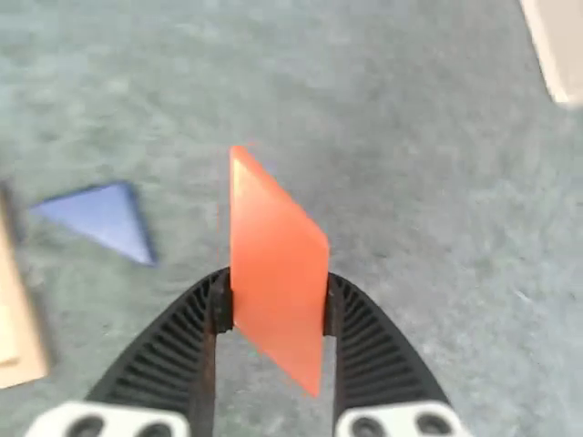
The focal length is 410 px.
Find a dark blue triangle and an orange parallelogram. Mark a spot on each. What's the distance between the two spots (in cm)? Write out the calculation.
Dark blue triangle: pixel (102, 217), depth ~ 21.0 cm
Orange parallelogram: pixel (277, 268), depth ~ 12.3 cm
Gap in the image plane ~ 9.5 cm
Depth gap = 21.0 - 12.3 = 8.7 cm
Distance = sqrt(gap in the image plane**2 + depth gap**2) = sqrt(9.5**2 + 8.7**2) = 12.9 cm
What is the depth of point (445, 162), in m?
0.254
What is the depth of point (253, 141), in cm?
23.1
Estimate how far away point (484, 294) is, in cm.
26.5
